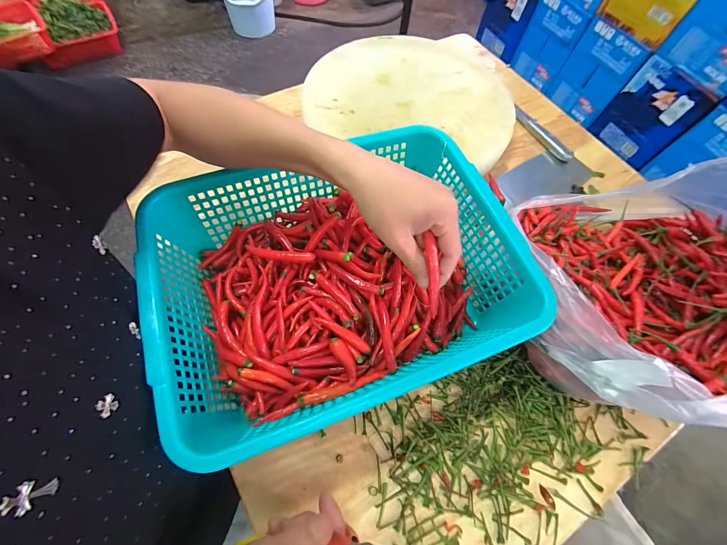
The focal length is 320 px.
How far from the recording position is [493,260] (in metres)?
0.382

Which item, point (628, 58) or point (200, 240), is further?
point (628, 58)

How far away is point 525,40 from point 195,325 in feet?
5.136

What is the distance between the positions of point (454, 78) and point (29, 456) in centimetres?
73.1

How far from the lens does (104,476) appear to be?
0.728ft

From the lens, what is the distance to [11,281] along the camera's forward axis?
198 millimetres

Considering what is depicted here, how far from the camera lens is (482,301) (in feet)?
1.356

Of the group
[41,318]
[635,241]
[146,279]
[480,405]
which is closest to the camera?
[41,318]

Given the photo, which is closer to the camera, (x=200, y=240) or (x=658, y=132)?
(x=200, y=240)

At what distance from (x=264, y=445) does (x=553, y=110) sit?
73.4 centimetres

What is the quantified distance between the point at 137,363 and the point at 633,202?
656 millimetres

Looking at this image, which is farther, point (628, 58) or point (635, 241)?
point (628, 58)

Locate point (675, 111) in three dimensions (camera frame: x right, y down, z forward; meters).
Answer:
(0.924, -0.478, 0.934)

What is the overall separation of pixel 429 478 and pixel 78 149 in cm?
44.3

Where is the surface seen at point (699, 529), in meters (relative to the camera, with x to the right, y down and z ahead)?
(1.067, 0.817, 1.003)

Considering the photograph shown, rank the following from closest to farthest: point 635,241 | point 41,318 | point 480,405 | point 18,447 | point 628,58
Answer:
point 18,447, point 41,318, point 480,405, point 635,241, point 628,58

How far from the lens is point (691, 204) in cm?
44.0

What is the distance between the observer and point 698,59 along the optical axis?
0.854m

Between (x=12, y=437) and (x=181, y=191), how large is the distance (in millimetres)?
259

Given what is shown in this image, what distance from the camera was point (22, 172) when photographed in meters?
0.210

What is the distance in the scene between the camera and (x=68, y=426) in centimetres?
20.5

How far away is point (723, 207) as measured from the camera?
16.21 inches

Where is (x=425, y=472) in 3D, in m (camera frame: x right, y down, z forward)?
(0.068, 0.220, 0.347)
